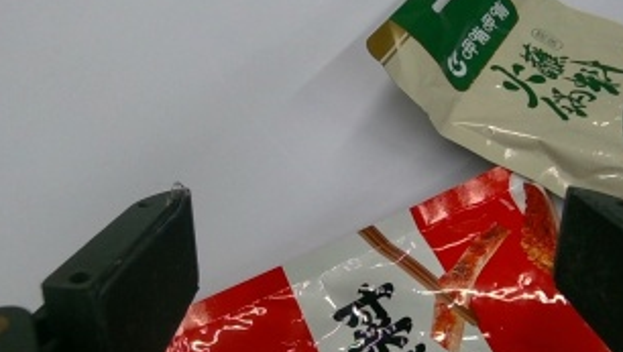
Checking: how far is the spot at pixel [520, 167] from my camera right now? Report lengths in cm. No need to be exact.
Its depth is about 18 cm.
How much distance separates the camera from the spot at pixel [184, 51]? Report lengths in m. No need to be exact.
It's roughly 0.25 m from the lens.
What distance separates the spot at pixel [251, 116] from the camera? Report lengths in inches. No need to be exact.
That's 9 in.
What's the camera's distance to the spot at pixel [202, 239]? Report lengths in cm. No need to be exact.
It's 20 cm away.
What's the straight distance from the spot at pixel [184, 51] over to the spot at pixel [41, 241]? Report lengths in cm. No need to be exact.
I'd say 12 cm.
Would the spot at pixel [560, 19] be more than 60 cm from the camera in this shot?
no
